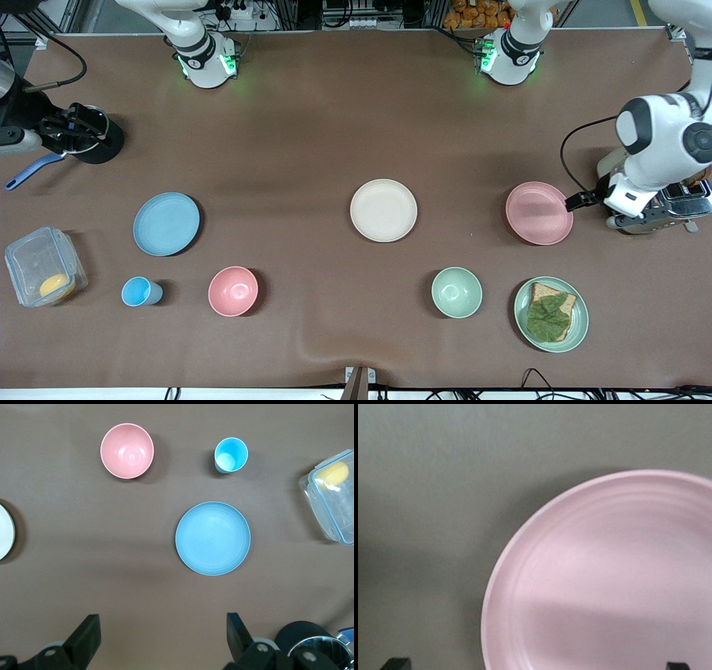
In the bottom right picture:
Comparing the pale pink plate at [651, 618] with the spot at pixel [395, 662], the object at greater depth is the pale pink plate at [651, 618].
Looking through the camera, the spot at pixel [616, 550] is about 27.3 centimeters away.
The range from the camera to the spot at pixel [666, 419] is 25.6 centimeters.
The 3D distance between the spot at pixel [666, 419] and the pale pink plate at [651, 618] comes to 12.8 centimeters.
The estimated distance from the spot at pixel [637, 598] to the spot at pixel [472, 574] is 10.9 centimeters.
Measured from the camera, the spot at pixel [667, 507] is 26.4 centimeters away.
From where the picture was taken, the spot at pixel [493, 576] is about 26.5 centimeters away.
